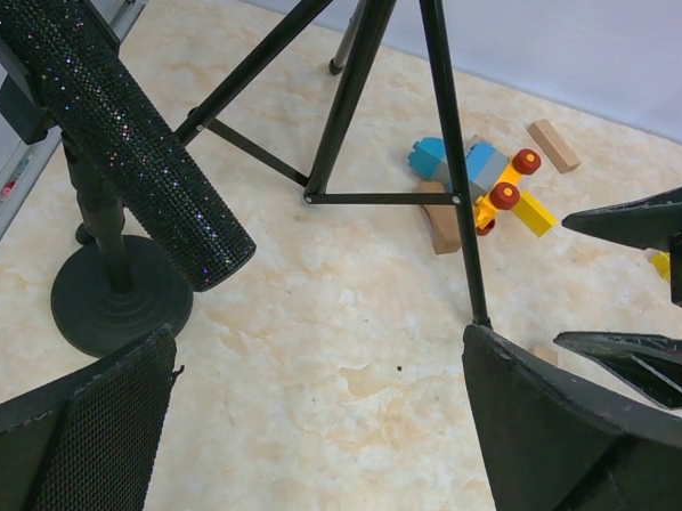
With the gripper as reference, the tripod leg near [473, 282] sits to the right.
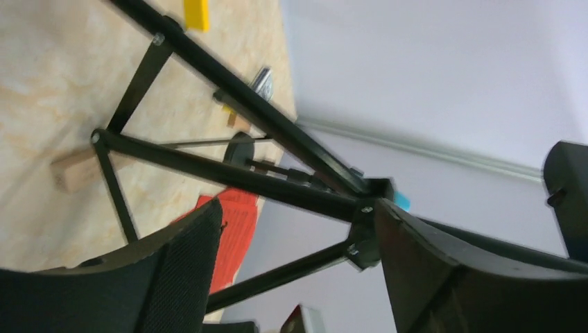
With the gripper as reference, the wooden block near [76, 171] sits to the left.
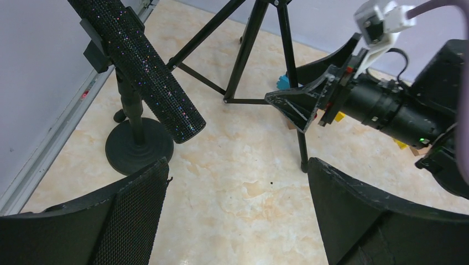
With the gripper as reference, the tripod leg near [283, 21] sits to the right.
